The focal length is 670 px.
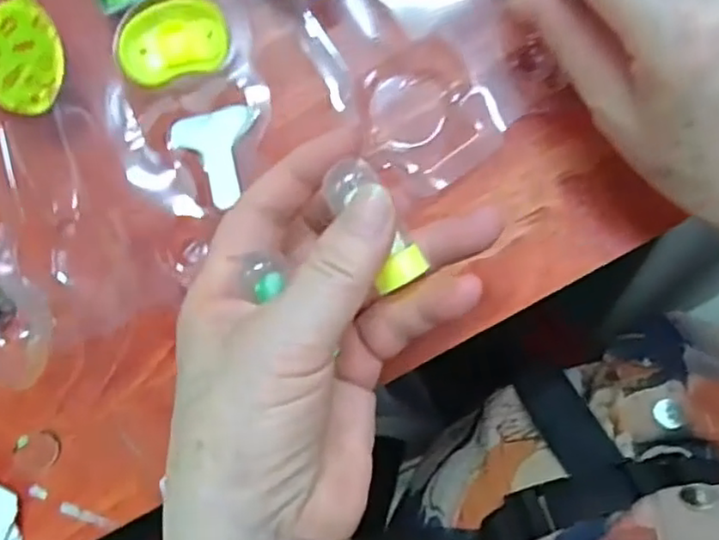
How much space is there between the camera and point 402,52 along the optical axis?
28.7 cm

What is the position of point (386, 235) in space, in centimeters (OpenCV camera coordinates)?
(0.8, -1.1, 20.6)

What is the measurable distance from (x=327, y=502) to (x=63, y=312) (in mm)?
158

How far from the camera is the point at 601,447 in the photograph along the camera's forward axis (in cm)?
30.3

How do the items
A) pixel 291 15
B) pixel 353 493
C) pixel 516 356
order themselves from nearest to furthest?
1. pixel 353 493
2. pixel 291 15
3. pixel 516 356

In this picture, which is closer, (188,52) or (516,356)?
(188,52)

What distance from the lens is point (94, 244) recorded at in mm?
295

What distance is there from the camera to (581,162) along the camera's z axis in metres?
0.285

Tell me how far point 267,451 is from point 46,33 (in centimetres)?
20.7

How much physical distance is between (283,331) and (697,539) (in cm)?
15.1

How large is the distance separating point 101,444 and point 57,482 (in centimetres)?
2.6

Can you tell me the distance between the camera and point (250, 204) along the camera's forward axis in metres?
0.226

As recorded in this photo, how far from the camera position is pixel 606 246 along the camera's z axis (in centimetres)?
28.6

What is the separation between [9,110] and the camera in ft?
0.899

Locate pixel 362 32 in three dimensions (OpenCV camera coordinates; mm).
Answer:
(1, -100, 283)

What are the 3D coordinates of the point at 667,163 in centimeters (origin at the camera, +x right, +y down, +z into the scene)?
(10.2, -3.5, 23.0)

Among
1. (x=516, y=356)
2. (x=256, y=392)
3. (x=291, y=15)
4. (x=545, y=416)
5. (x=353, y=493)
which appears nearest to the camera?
(x=256, y=392)

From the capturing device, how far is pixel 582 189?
0.937ft

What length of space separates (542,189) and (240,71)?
139 mm

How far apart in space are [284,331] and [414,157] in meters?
0.116

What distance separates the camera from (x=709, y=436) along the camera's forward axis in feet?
0.956

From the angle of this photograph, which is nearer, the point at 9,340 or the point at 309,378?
the point at 309,378

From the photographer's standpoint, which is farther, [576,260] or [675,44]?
[576,260]
